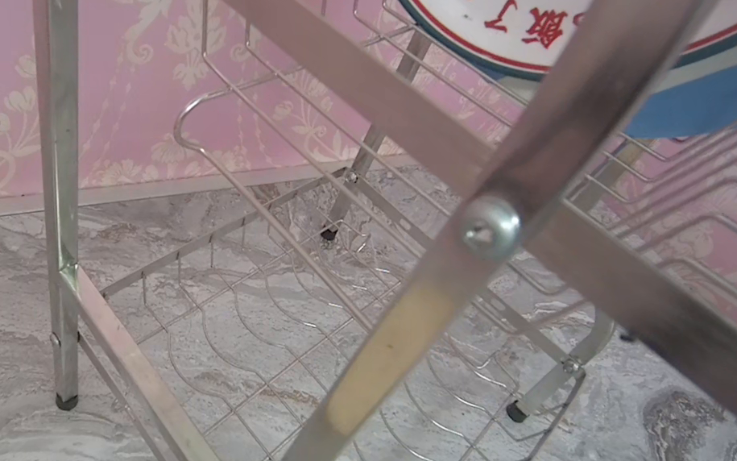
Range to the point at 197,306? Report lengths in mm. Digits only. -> 457
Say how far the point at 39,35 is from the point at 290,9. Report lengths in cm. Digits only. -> 11.7
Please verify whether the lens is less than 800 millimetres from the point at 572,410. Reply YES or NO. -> YES
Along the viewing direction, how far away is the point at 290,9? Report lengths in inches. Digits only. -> 4.9
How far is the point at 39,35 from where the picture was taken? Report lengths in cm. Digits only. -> 17.8
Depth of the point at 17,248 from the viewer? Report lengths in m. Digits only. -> 0.413
